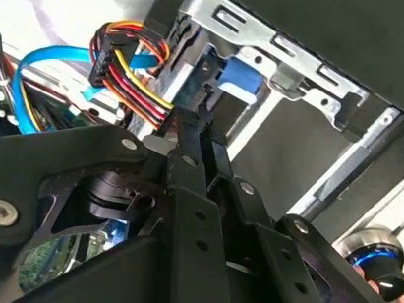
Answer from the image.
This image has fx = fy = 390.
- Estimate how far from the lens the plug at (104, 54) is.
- About 15.5 centimeters.
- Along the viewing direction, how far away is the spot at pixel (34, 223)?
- About 6.8 centimeters.
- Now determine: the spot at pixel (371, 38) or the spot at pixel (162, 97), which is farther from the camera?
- The spot at pixel (162, 97).
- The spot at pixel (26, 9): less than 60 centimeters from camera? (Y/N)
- Y.
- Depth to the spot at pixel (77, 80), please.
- About 31.8 centimeters.
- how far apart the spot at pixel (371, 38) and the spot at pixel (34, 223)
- About 13.0 centimeters.
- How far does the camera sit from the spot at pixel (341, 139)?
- About 19.2 centimeters.
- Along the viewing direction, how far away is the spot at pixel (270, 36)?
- About 14.5 centimeters.
